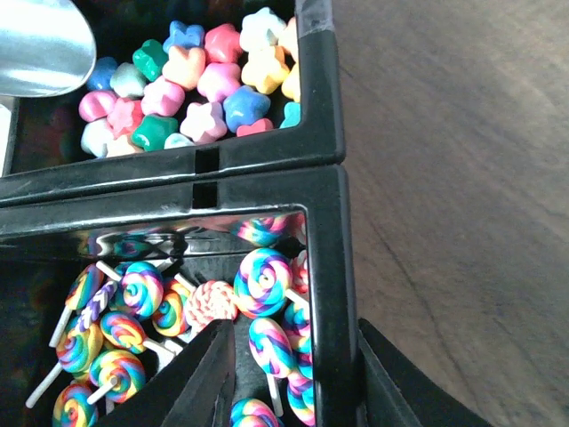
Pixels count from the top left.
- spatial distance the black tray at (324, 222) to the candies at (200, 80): 123 mm.
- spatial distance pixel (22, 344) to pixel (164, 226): 107 mm.
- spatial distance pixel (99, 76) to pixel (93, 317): 127 mm.
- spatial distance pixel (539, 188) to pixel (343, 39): 111 mm.
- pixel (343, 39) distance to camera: 173 mm.
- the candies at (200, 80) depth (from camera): 170 mm.
